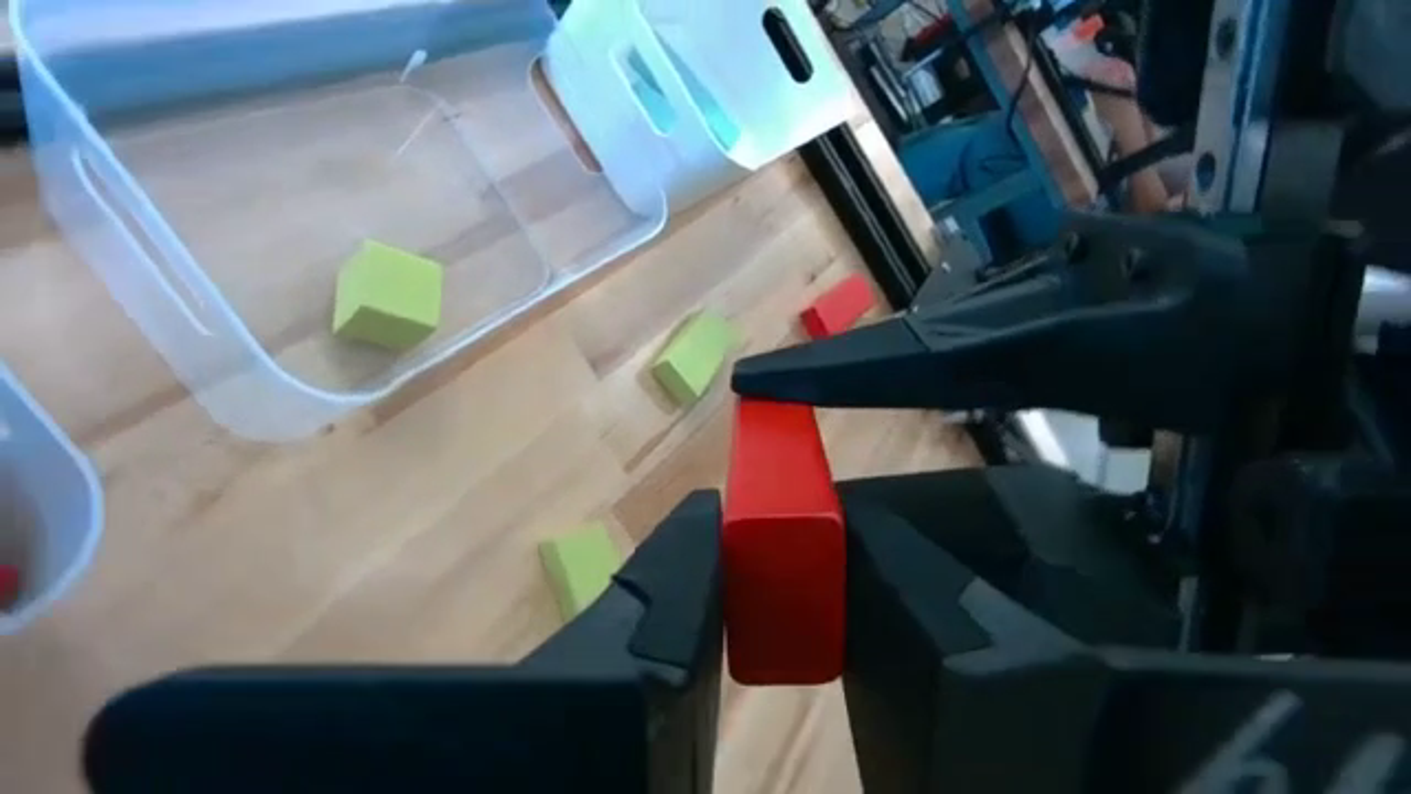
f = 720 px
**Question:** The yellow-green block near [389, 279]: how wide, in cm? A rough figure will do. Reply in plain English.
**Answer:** Approximately 4 cm.

